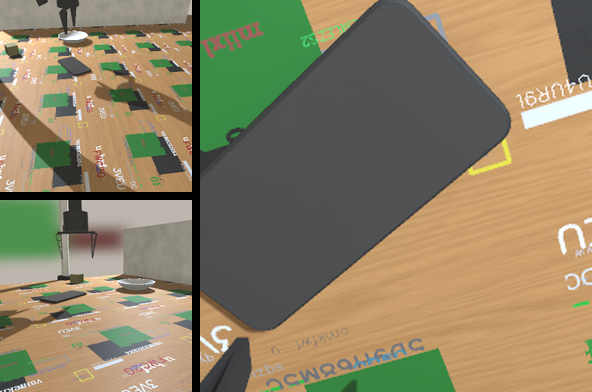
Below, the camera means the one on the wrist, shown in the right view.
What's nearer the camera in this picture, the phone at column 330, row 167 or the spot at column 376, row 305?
the phone at column 330, row 167
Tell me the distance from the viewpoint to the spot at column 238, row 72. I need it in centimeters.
approximately 22.5 centimeters
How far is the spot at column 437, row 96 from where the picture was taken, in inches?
approximately 8.7 inches
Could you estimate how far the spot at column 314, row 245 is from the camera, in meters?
approximately 0.255 meters
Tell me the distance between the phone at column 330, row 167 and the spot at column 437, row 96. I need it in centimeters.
approximately 5.5 centimeters
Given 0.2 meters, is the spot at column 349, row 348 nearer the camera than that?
no
